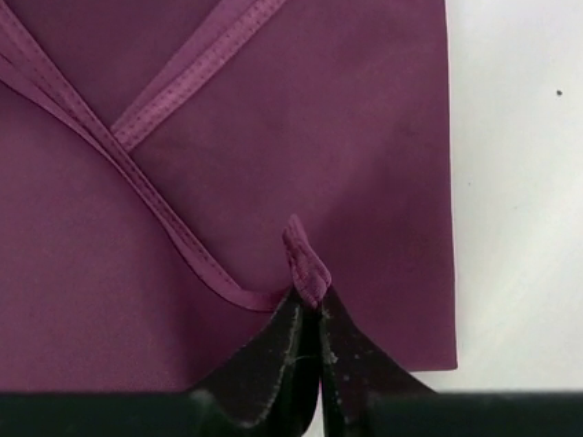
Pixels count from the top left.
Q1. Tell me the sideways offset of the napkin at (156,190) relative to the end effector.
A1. 5.2 cm to the left to line up with the napkin at (156,190).

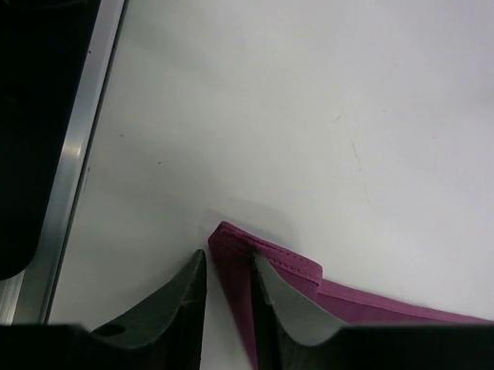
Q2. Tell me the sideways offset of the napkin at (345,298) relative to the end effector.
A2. 7.0 cm to the right to line up with the napkin at (345,298).

